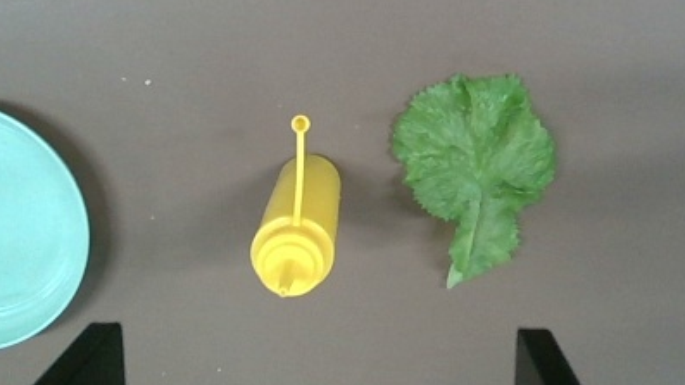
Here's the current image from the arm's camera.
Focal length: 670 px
**Question:** If the lettuce located at 478,163 tows the bottle located at 294,239 behind it, which way is the pair heading in the image, right or left?
**Answer:** right

**Question:** After rotating the picture half a turn, is the lettuce located at 478,163 on the left or right of the bottle located at 294,239?
**Answer:** left

**Question:** After turning the picture upside down, would the bottle located at 294,239 end up nearer the bottom edge than the lettuce located at 478,163?
**Answer:** no

